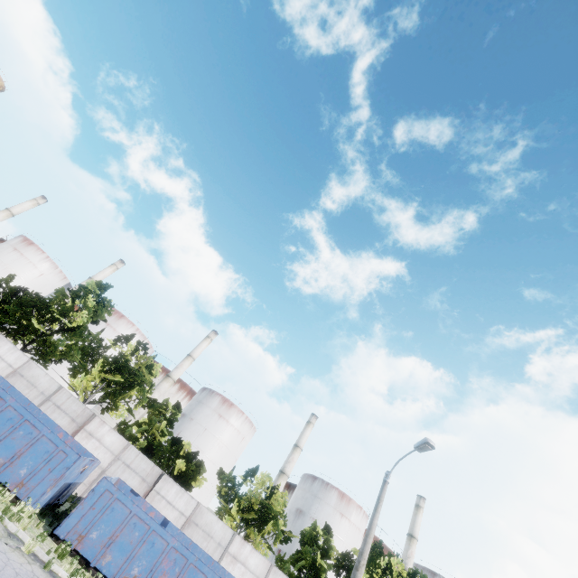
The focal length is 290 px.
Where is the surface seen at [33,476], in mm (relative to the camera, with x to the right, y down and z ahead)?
(-10111, 7427, 11453)

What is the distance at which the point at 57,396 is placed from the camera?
18562mm

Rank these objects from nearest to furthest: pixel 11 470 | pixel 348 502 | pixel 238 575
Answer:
pixel 11 470, pixel 238 575, pixel 348 502

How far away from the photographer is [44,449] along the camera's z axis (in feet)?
39.3

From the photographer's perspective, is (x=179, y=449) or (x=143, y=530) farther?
(x=179, y=449)

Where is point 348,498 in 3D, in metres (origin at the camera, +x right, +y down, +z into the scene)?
(9.79, 34.74, 47.81)

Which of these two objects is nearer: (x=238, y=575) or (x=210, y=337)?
(x=238, y=575)

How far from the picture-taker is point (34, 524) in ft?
35.9

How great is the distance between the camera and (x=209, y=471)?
146ft

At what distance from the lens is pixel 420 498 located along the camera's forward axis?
52562 millimetres

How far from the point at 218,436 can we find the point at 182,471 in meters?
27.4

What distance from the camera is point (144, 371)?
2447cm

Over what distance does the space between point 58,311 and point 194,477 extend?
16.7 metres

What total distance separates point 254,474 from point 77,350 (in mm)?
17563

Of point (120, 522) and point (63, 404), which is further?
point (63, 404)

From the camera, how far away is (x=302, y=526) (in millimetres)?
45594

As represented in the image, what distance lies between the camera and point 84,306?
2411 centimetres

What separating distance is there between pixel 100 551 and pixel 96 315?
1894 centimetres

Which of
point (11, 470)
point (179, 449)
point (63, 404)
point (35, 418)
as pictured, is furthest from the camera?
point (179, 449)

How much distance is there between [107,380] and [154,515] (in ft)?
37.3

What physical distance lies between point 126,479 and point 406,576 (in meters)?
22.2

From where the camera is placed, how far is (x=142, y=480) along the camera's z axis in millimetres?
17859

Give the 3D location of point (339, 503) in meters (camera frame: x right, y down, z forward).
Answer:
(8.18, 35.02, 47.19)
